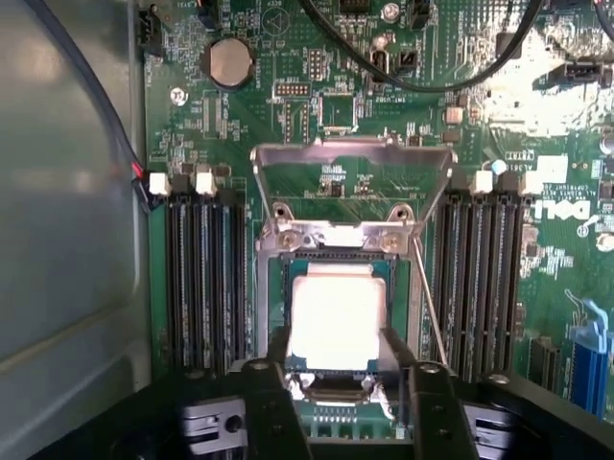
distance from the thin retention lever seen at (429, 307) to point (328, 216) is roughly 63 mm
As far as I can tell, the thin retention lever seen at (429, 307) is 176 mm from the camera.
The distance between the camera and point (148, 213) comes out to 175 mm.
Looking through the camera, the cpu seen at (338, 321) is about 173 mm away.
The distance separating point (590, 269) and the cpu seen at (338, 321) is roughly 120 mm.
Between point (38, 201) and the motherboard seen at (317, 86), the distance is 118 mm.
